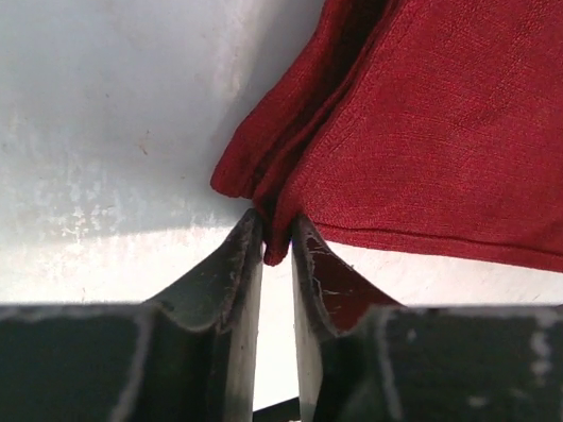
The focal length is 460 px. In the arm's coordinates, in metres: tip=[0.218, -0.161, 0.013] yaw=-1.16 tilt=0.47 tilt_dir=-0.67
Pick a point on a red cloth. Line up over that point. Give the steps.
Red cloth: at (488, 114)
Spot straight below the gripper: (275, 219)
Error right in the picture ≈ 0.082 m
Error up in the picture ≈ 0.021 m
Picture right, in the arm's axes = (cos(yaw), sin(yaw)) = (cos(-1.16), sin(-1.16)) = (0.399, -0.917)
Picture up, in the arm's axes = (-sin(yaw), cos(yaw)) = (0.917, 0.399)
Move = error right × picture right + error up × picture up = 0.082 × (0.399, -0.917) + 0.021 × (0.917, 0.399) = (0.052, -0.067) m
Goal = tip + move = (0.218, -0.161) + (0.052, -0.067) = (0.270, -0.228) m
Distance to move = √(0.052² + (-0.067)²) = 0.085 m
Lined up already (within 0.02 m)? 0.085 ≥ 0.02, so no
